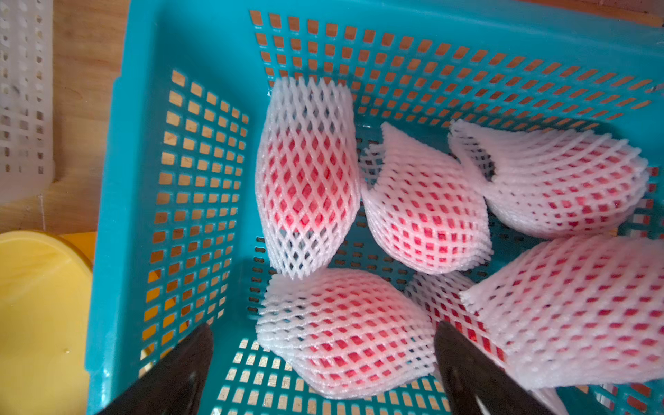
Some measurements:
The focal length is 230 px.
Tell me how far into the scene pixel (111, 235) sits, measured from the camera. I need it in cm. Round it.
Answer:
About 11 centimeters.
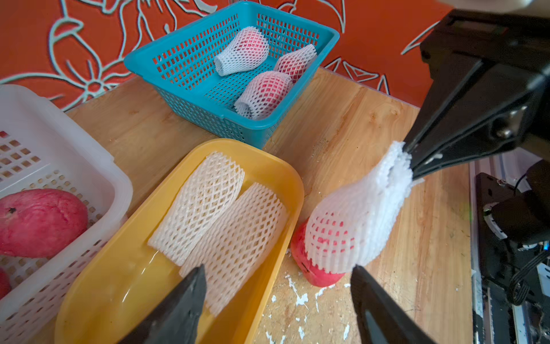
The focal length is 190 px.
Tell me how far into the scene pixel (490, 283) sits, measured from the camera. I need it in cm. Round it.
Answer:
About 27 centimeters.
